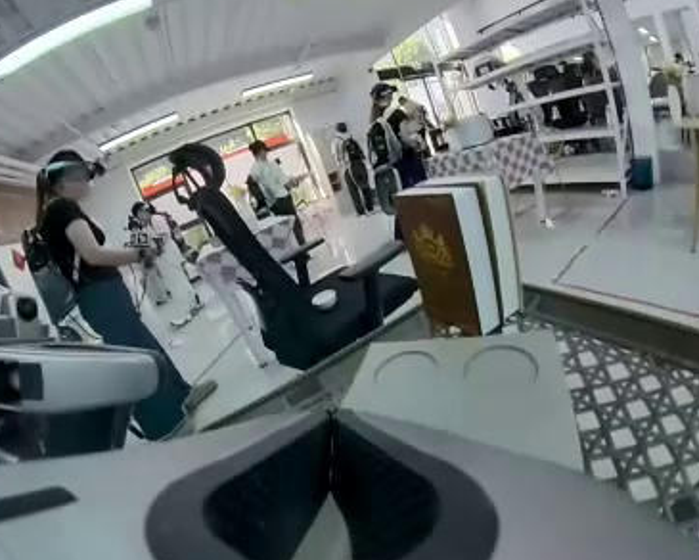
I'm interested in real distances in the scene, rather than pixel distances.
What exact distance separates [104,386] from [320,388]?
1.199 feet

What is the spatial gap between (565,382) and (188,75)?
174.84 inches

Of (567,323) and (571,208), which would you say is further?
(571,208)

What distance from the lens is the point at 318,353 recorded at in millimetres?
922

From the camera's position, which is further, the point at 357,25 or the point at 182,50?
the point at 357,25

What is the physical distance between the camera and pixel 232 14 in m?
2.11

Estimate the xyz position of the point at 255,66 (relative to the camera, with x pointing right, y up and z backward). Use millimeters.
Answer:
(-1255, 2899, -3245)

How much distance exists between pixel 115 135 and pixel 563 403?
16.668 feet

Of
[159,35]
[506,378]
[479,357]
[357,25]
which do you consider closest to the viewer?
[506,378]

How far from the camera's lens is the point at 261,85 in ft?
11.80

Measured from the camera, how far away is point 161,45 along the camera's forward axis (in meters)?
2.08

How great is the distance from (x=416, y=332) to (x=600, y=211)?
255.4 centimetres

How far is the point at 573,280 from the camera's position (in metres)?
1.43

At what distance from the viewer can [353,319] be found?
0.95m

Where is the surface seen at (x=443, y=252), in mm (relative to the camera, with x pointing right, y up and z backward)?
(132, 38, -394)

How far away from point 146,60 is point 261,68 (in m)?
1.56

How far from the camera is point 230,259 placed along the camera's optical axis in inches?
59.22

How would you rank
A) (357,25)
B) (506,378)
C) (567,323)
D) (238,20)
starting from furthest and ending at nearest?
(357,25), (238,20), (567,323), (506,378)

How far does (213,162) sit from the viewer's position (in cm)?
71.0

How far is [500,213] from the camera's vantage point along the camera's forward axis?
359 mm

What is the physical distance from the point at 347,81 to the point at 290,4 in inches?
100.54

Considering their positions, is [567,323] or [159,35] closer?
[567,323]

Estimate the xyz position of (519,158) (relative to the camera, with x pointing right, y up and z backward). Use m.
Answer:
(1.283, 0.899, -1.893)
